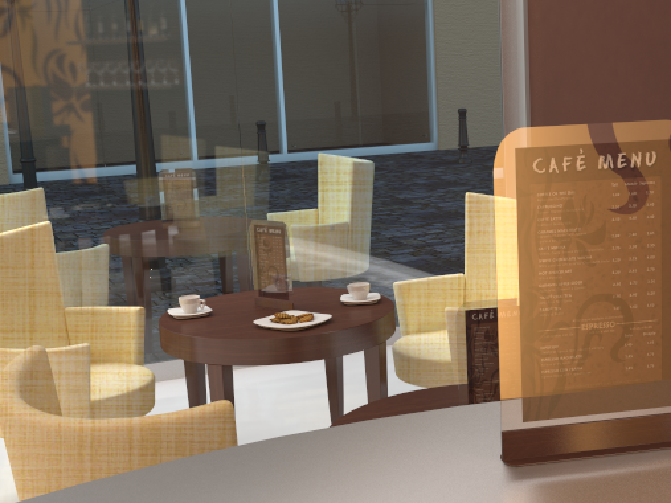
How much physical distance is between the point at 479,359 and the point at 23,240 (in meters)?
2.40

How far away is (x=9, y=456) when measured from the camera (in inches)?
91.7

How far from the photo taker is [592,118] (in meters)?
6.02

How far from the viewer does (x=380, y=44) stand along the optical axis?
249 inches

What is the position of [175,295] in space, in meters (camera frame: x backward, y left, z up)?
(-6.10, 0.81, -0.23)

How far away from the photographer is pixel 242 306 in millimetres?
4544

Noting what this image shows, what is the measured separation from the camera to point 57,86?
577 cm

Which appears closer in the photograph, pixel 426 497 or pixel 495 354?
pixel 426 497

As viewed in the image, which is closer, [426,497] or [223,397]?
[426,497]

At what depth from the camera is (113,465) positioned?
2.11 metres

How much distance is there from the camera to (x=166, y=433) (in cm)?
207

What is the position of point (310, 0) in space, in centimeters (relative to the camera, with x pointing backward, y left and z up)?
(-615, 13, 130)

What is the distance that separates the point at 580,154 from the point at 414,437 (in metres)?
0.44

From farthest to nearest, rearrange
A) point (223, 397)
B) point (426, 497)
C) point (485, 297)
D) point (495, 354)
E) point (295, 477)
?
point (485, 297), point (223, 397), point (495, 354), point (295, 477), point (426, 497)

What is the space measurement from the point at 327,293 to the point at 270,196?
63.4 inches

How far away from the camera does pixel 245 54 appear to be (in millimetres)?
6066

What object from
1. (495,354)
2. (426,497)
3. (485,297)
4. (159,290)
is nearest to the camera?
(426,497)

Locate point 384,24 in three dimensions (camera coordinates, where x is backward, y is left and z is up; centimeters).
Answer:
(-631, -26, 121)

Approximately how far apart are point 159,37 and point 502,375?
4.75 meters

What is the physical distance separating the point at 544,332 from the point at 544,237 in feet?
0.39

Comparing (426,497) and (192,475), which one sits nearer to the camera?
(426,497)

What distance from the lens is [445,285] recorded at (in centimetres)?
493

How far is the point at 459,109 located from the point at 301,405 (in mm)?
2011
